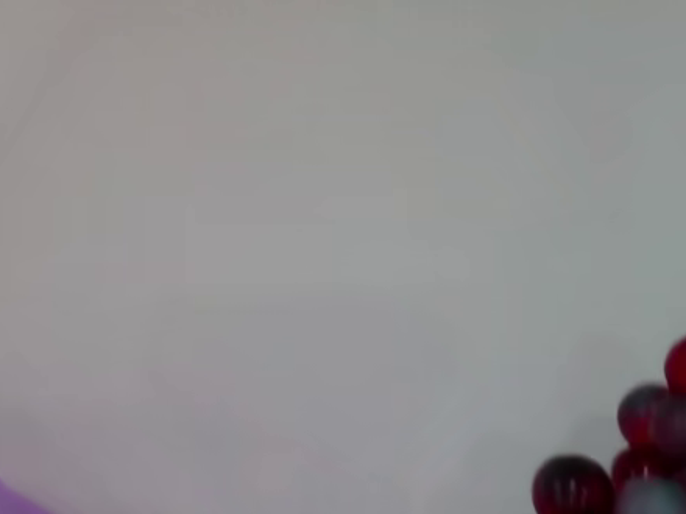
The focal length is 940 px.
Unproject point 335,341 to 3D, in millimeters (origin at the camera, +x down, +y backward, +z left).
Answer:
(29, -326, 2)

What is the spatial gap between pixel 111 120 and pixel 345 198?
12.7 cm

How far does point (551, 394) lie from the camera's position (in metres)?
0.30

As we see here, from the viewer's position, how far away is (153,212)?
15.32 inches

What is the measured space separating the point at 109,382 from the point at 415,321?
0.349 feet

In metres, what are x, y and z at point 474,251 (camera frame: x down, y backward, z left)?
(-0.002, -0.348, -0.049)

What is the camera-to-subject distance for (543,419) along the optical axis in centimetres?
29.2

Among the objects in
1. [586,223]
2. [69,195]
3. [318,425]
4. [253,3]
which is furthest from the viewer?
[253,3]

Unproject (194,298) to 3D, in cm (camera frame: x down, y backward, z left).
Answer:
(1.5, -35.2, 5.5)

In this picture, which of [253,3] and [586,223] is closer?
[586,223]

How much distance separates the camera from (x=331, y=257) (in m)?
0.36

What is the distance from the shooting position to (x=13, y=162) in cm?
42.7

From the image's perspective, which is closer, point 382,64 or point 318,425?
point 318,425

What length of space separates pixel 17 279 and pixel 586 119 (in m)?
0.24

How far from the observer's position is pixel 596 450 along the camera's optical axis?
0.28 m

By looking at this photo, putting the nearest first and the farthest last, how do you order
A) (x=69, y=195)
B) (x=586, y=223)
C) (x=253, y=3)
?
(x=586, y=223) → (x=69, y=195) → (x=253, y=3)

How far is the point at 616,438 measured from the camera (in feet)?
0.93

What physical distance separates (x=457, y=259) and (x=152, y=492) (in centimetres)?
13.3

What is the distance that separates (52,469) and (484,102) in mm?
228

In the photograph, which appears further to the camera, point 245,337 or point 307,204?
point 307,204

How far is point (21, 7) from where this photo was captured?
0.52 m

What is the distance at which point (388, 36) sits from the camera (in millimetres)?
451

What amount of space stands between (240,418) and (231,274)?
6.7cm
